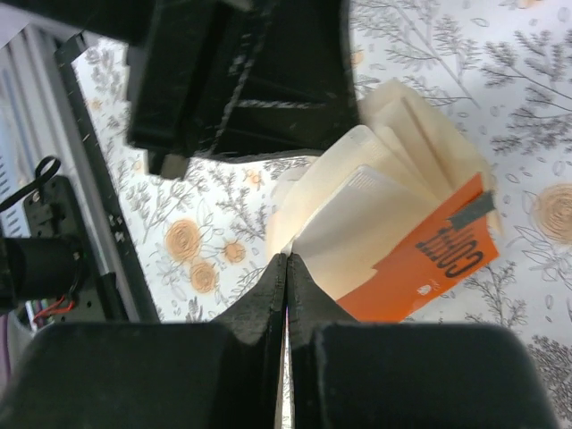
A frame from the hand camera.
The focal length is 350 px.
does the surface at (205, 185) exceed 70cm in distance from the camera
no
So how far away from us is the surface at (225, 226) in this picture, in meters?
0.316m
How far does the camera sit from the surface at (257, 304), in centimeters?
9.0cm
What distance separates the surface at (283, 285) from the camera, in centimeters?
10.6cm
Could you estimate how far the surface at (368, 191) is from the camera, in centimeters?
13.6cm
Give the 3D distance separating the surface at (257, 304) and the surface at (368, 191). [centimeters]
6.8cm
